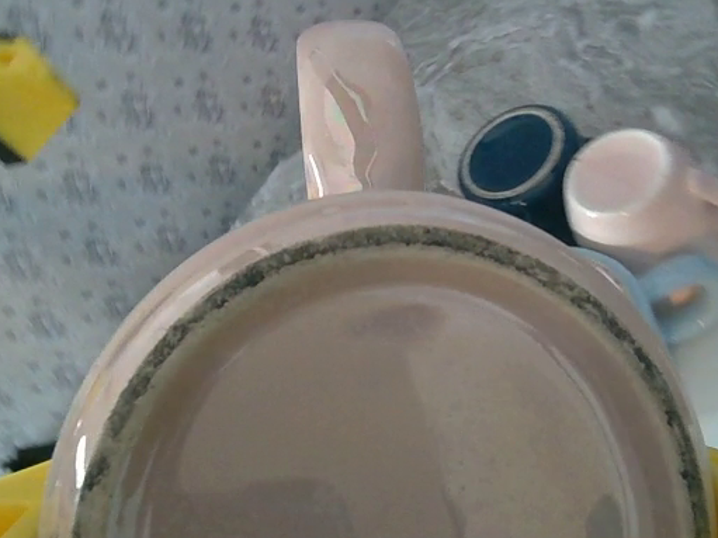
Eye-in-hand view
Input: What depth does the camera see the handle @ (360, 106) at? A rough figure will do.
Output: Depth: 90 mm.
Input: How far from the camera would you say the surface at (44, 519) is? A rough figure will do.
Output: 68 mm or so.
Input: Determine whether the surface at (276, 166) is positioned at a distance of less than 1800 mm from the camera.
Output: yep
